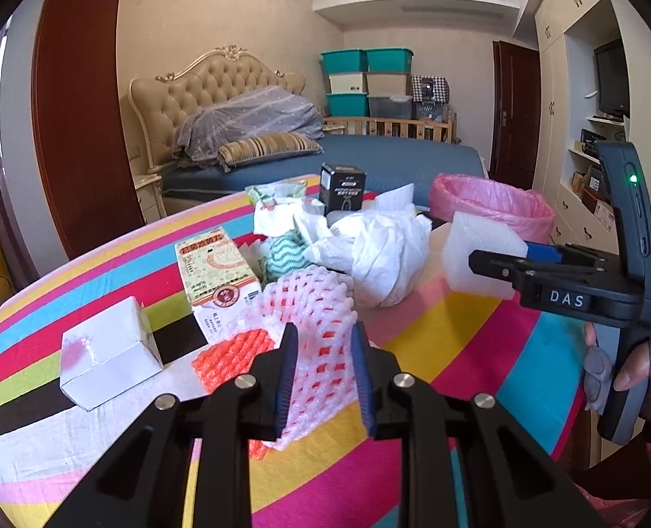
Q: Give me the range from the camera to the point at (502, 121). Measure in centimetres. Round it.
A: About 269 cm
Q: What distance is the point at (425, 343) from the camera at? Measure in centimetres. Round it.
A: About 19 cm
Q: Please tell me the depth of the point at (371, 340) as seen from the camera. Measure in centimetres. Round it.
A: About 19 cm
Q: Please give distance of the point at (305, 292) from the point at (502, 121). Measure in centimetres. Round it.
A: About 403 cm
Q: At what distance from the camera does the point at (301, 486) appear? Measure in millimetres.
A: About 107 mm
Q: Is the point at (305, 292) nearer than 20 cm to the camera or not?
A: Yes
